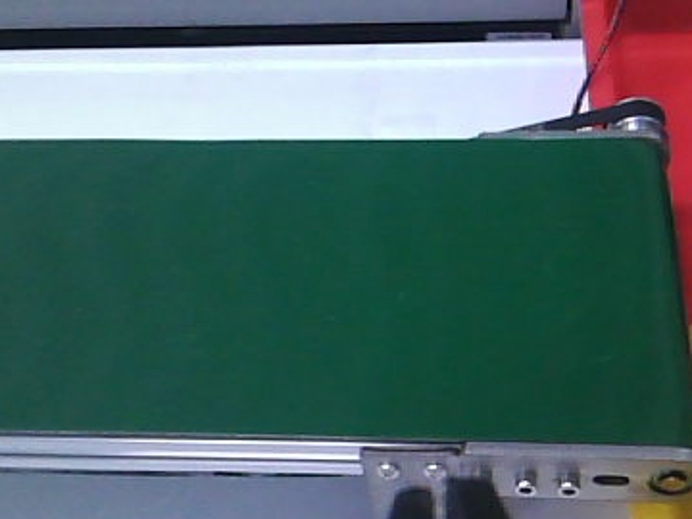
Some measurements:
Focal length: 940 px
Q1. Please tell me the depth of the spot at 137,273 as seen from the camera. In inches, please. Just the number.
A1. 15

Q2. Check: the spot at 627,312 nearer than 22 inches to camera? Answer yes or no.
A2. yes

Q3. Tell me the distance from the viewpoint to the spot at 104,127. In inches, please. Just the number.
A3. 22

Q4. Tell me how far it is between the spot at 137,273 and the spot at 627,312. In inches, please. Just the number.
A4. 7

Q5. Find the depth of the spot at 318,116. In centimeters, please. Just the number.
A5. 54

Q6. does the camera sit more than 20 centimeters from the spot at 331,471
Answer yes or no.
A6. yes

